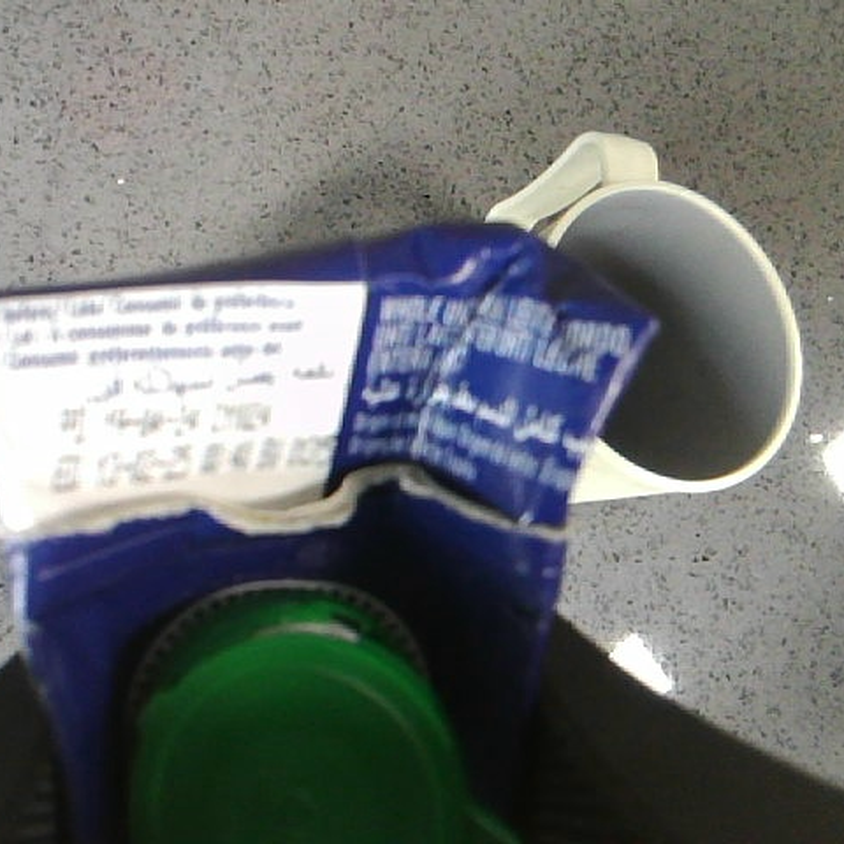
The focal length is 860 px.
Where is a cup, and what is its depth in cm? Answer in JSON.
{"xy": [707, 408], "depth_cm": 24.4}
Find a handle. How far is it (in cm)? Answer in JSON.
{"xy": [598, 159], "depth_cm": 23.9}
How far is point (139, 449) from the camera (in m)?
0.074
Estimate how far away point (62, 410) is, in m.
0.070
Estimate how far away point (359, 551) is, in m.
0.089
